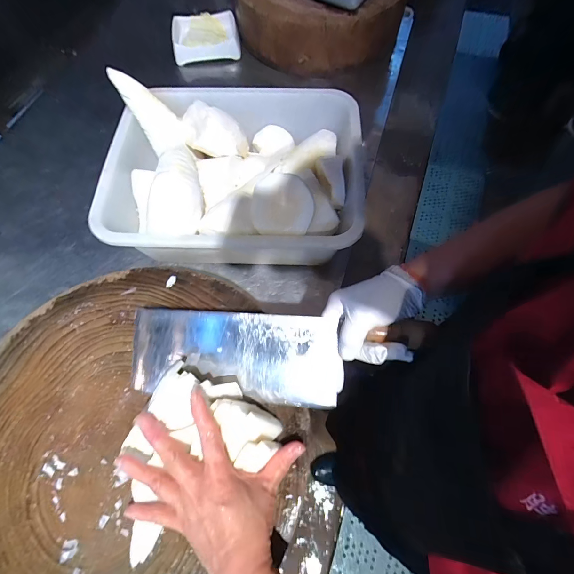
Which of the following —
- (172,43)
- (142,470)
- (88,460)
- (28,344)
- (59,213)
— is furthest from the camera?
(172,43)

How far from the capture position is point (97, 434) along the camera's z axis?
13.59 inches

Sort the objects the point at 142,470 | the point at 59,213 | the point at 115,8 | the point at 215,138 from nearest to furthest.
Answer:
the point at 142,470 < the point at 215,138 < the point at 59,213 < the point at 115,8

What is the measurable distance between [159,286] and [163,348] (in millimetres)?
92

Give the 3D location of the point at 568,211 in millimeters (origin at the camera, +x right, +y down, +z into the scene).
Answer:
(263, -71, 288)

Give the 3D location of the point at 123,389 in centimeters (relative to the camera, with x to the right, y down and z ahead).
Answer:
(-19.3, 12.1, 36.2)

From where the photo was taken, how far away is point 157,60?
747 mm

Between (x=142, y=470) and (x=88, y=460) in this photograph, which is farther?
(x=88, y=460)

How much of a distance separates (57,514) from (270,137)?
59.0 centimetres

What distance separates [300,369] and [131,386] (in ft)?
0.66

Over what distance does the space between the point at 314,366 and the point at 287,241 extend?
17.0cm

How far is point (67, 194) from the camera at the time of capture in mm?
611

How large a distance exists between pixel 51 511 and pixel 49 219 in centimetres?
49.4

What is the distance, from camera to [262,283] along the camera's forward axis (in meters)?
0.53

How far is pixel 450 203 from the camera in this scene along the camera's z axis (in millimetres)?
1399

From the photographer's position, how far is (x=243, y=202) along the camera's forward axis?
437 mm

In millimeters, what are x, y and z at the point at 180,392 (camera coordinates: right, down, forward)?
(-113, 112, 326)

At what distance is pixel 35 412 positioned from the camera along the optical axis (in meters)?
0.35

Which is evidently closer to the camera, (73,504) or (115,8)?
(73,504)

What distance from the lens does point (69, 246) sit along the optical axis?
21.71 inches

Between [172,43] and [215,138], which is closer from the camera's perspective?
[215,138]

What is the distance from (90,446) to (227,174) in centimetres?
42.7

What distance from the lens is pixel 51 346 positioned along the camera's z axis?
0.38 metres
